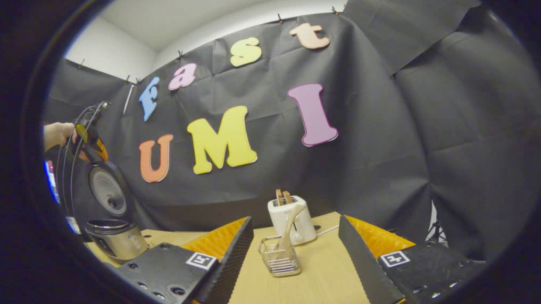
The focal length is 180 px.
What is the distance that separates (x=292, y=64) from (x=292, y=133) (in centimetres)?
43.0

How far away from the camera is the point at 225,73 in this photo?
0.90 meters

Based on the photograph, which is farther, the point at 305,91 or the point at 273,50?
the point at 273,50

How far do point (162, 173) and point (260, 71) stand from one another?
840 millimetres

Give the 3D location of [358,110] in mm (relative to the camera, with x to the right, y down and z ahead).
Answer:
(380, -213, 679)

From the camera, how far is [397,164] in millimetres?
586

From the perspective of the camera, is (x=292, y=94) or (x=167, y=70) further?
(x=167, y=70)

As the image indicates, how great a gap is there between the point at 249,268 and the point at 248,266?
1.5cm

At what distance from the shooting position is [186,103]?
36.36 inches

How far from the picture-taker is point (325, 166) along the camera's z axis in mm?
703

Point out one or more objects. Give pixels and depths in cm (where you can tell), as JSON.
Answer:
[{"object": "wire chopstick holder", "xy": [279, 256]}, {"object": "white toaster", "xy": [292, 218], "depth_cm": 38.5}, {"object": "wooden table", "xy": [294, 294]}, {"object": "cooker", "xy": [114, 237]}]

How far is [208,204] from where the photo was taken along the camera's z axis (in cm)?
77.5

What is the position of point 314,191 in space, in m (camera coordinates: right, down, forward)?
(0.187, 0.189, 0.714)

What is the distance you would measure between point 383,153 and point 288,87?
545 millimetres

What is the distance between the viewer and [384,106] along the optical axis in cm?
61.7

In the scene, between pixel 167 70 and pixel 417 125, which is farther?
pixel 167 70

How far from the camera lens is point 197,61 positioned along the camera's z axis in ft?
3.22

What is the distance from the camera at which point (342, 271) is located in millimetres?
264
